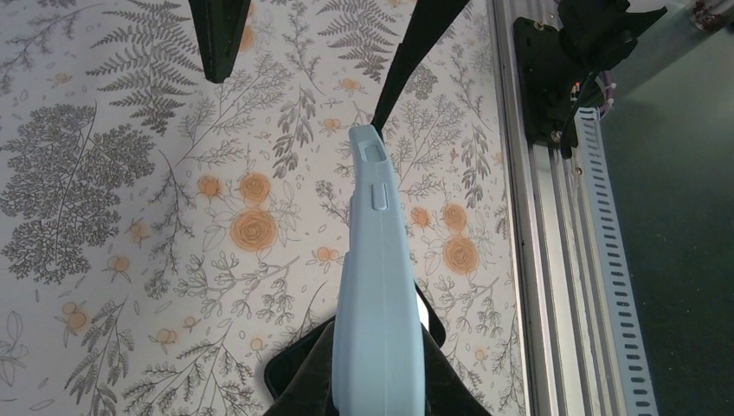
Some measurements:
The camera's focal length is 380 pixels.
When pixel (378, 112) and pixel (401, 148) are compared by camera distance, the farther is pixel (401, 148).
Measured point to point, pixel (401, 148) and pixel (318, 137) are 3.5 in apart.
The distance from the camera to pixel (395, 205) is 3.6 in.
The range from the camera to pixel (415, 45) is 5.9 in.
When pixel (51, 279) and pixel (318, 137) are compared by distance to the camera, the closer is pixel (51, 279).
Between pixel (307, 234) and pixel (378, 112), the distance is 7.5 in.
